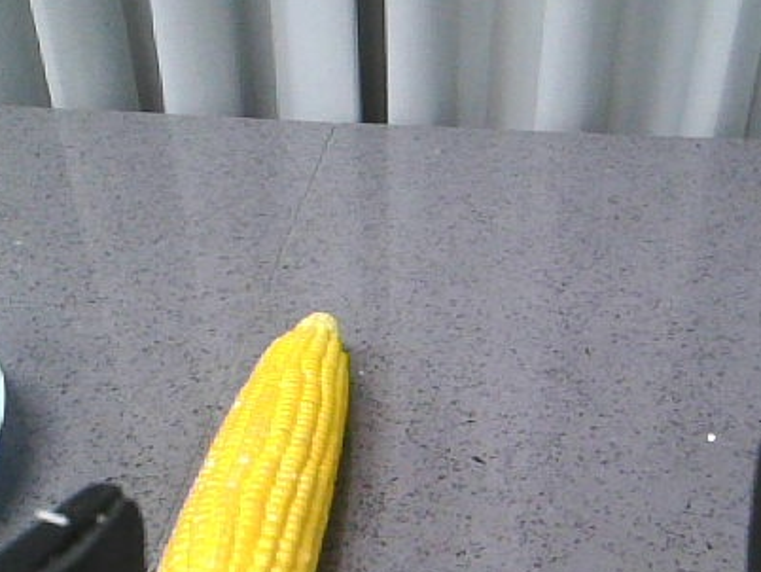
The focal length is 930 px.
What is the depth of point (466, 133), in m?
0.697
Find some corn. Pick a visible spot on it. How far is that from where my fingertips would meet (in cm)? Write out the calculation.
Where the fingertips would meet: at (458, 544), depth: about 11.7 cm
Corn: at (265, 483), depth: about 32.9 cm
Forward = object depth - fingertip depth = 32.9 - 11.7 = 21.2 cm
Right of the fingertips: about -6.3 cm
Down from the fingertips: about 3.7 cm
Distance = sqrt(forward^2 + right^2 + down^2) = sqrt(21.2^2 + (-6.3)^2 + 3.7^2) = 22.4 cm
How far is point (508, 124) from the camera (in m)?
0.722
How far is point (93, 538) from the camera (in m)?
0.100
